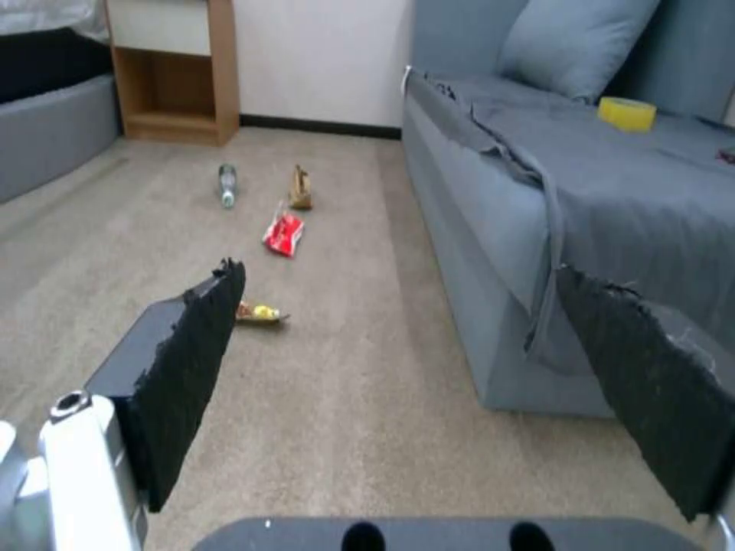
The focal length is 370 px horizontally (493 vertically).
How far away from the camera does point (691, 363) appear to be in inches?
2.98

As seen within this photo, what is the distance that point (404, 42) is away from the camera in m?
1.786

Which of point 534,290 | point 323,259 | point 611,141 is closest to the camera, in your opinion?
point 534,290

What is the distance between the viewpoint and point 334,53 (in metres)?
1.792

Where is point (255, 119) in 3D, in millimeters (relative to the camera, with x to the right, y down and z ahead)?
(-572, -597, 1878)

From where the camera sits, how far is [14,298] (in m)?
0.748

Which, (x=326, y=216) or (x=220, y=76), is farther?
(x=220, y=76)

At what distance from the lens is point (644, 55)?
1.139 meters

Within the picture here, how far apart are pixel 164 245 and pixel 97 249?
0.148 m

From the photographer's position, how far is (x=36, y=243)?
90.8 cm

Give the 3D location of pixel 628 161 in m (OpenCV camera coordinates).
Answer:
(0.440, -0.146, 0.624)

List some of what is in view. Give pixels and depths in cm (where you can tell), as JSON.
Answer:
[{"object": "red-and-white wrapper", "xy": [283, 233], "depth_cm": 102.3}, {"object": "small clear bottle", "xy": [227, 184]}, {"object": "yellow-brown snack wrapper", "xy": [258, 311], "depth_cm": 76.1}, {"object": "brown paper bag", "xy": [300, 188], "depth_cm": 121.6}]

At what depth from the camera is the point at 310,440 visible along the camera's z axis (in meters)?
0.571

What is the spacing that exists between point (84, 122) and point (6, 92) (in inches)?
10.07

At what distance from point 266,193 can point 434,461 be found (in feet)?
3.069

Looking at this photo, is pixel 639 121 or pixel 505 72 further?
pixel 505 72

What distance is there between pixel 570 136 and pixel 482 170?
0.760 feet

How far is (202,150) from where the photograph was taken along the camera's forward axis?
154.7cm
